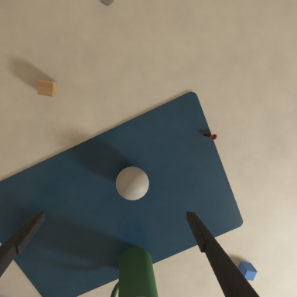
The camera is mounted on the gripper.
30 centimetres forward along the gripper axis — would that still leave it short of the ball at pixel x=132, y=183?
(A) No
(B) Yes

A

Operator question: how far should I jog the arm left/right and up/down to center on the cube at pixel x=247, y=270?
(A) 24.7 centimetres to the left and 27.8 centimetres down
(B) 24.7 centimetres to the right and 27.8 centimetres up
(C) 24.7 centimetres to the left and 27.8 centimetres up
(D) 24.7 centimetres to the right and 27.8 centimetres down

D

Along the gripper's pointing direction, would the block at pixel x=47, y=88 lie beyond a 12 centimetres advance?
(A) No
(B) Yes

B

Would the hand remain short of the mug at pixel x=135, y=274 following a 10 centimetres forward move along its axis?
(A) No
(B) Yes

B

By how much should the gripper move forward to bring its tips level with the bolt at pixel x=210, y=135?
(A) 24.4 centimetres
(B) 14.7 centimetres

A

